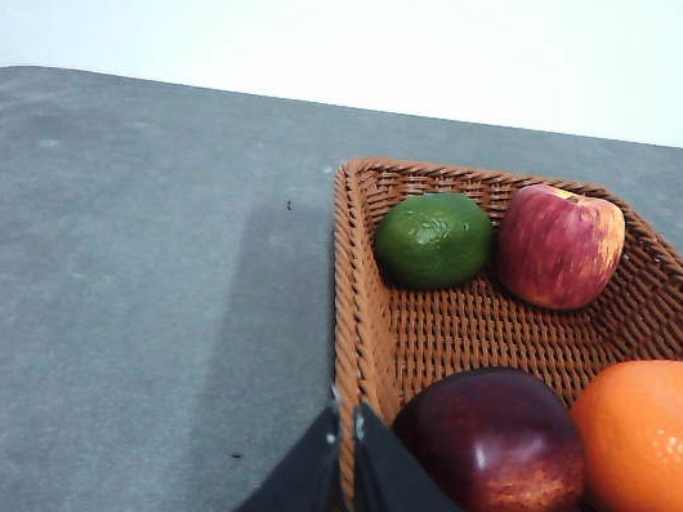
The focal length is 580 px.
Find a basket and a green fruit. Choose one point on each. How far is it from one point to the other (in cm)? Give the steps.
Basket: pixel (404, 339), depth ≈ 32.0 cm
Green fruit: pixel (434, 237), depth ≈ 33.4 cm
Difference in the image plane ≈ 6.0 cm
Depth difference = 33.4 - 32.0 = 1.4 cm
Total distance = √(difference in the image plane² + depth difference²) = √(6.0² + 1.4²) = 6.2 cm
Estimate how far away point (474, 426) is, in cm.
19.6
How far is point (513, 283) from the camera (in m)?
0.353
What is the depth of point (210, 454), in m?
0.255
